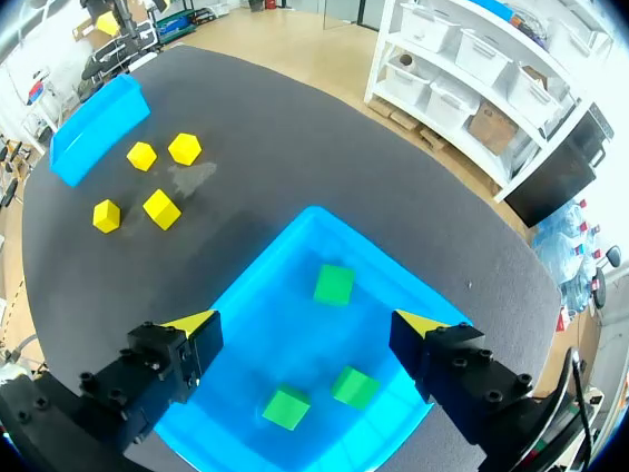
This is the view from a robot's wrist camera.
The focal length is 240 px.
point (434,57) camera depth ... 82cm
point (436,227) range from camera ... 25cm
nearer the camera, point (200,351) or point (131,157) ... point (200,351)
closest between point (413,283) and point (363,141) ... point (413,283)
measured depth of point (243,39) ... 180cm
